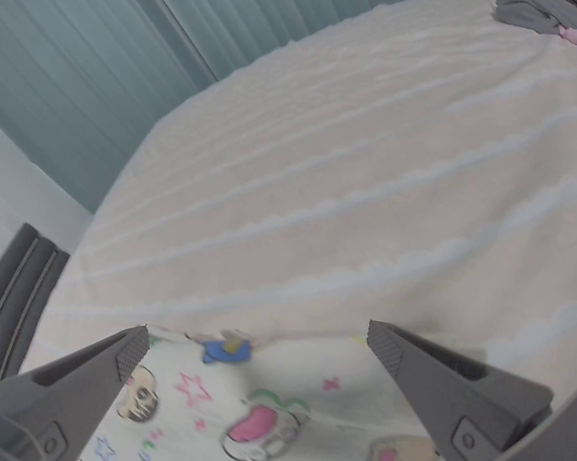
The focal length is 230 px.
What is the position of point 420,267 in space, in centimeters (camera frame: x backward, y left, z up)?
(-15.7, -9.3, -2.6)

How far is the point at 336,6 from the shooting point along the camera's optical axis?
0.927 m

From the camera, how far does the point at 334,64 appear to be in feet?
1.469

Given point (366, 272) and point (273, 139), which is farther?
point (273, 139)

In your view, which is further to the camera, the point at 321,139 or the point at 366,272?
the point at 321,139

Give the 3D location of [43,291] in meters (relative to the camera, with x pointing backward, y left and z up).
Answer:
(-1.126, 1.750, -0.498)

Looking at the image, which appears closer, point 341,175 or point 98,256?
point 341,175

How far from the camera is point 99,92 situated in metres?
1.040

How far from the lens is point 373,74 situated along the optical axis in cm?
35.1

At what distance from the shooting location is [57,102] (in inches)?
38.66

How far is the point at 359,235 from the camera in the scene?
0.632 ft

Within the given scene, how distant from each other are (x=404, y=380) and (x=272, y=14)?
143.7 cm

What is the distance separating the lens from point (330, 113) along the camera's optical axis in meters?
0.328

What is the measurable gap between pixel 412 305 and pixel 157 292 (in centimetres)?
25.8

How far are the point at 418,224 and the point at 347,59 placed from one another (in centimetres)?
45.2

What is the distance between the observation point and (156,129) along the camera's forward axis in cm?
92.1

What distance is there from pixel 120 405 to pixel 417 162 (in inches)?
13.00

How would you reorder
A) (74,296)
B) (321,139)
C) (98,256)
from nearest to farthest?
(321,139) → (74,296) → (98,256)

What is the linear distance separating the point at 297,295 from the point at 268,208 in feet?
0.357

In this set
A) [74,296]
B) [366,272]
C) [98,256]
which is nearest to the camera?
[366,272]

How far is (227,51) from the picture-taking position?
1031 millimetres

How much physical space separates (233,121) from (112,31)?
122.4 cm

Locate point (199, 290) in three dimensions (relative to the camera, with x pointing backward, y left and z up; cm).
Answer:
(-22.5, 8.9, -6.2)
